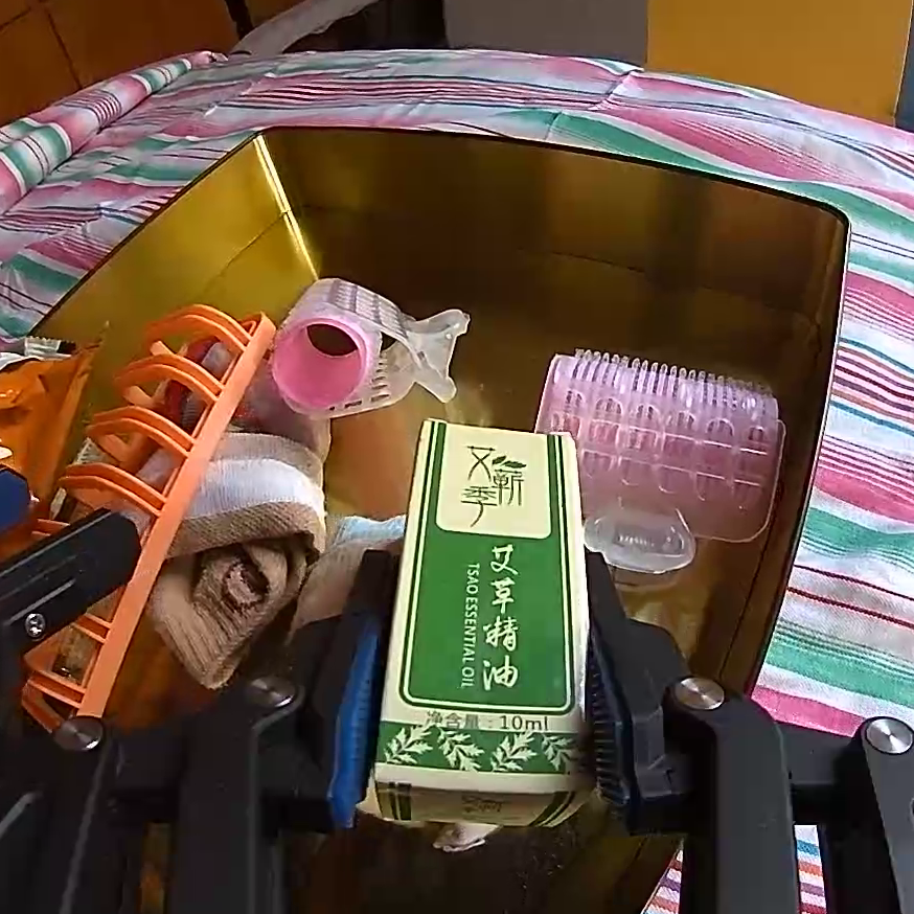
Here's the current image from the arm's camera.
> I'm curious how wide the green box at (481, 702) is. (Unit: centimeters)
Approx. 3.0 centimeters
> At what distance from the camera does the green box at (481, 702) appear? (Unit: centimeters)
Approx. 8.6 centimeters
